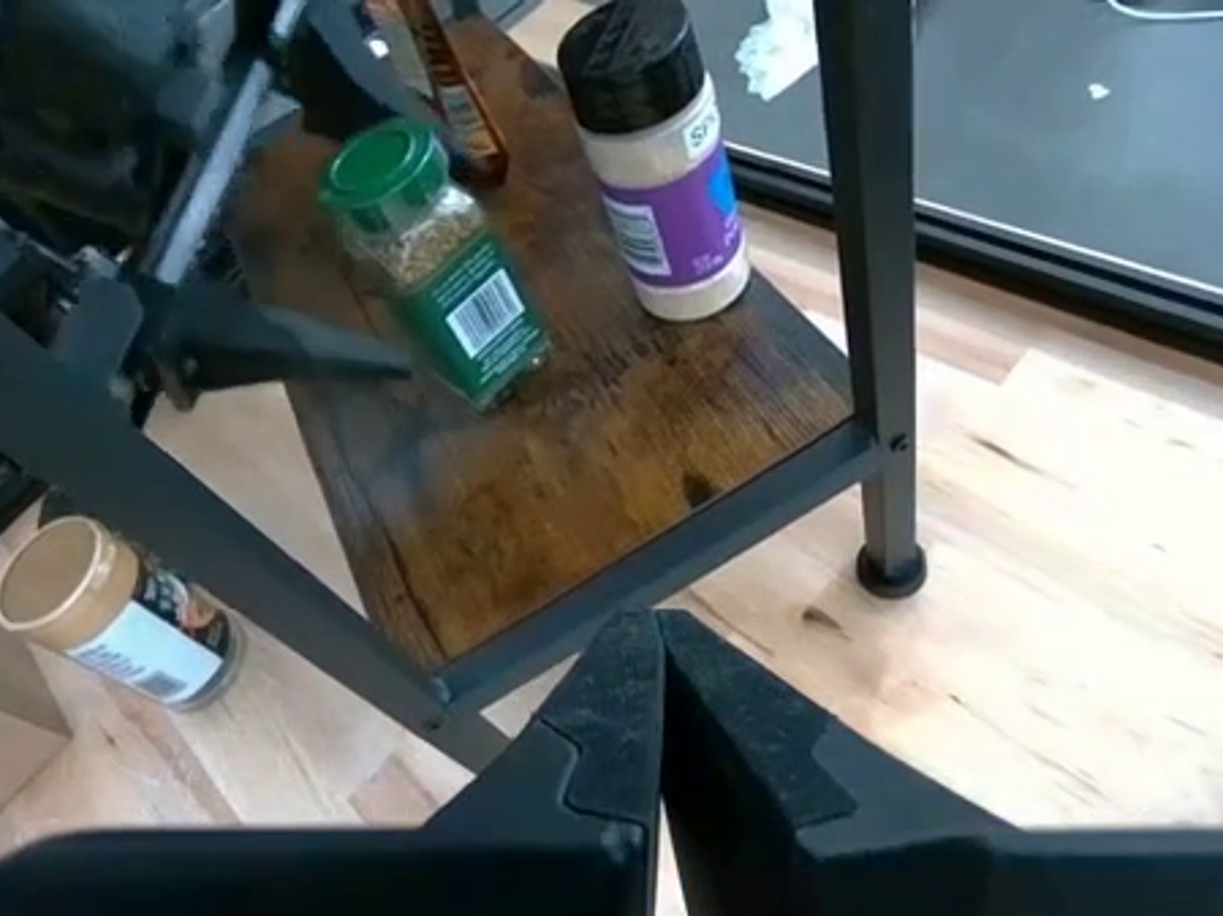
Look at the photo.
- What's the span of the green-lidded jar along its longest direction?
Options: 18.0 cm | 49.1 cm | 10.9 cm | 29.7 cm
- 10.9 cm
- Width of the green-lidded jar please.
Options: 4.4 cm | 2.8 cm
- 4.4 cm
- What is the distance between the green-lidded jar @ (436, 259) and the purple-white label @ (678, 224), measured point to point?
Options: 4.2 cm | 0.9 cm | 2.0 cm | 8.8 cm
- 8.8 cm
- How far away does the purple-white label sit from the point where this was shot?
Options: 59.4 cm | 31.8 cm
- 31.8 cm
